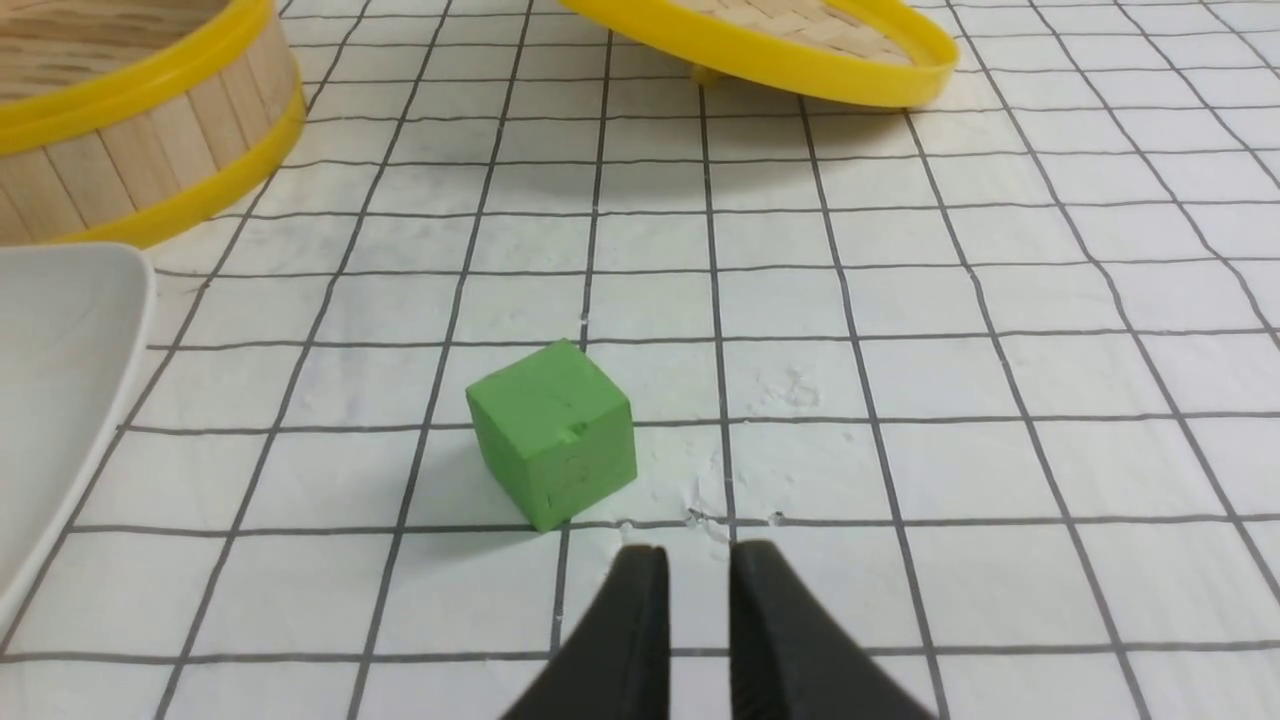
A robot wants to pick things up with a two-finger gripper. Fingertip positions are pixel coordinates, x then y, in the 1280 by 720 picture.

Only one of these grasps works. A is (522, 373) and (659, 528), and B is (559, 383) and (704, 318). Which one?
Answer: A

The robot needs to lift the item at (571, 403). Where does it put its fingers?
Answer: [[471, 506], [636, 416]]

